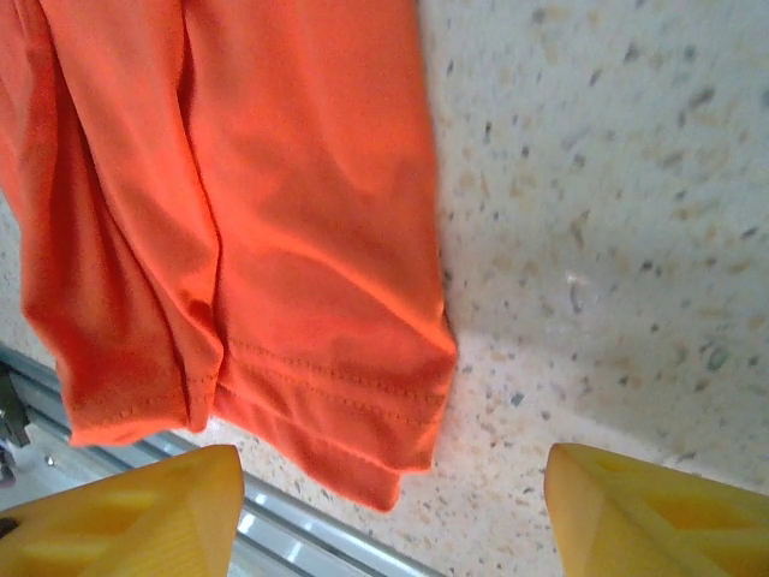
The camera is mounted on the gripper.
to reach the orange cloth at pixel (218, 162) the gripper should move how much each direction in its frame
Report lengths in mm. Tell me briefly.

44mm left, 49mm up and 52mm forward, gripper frame.

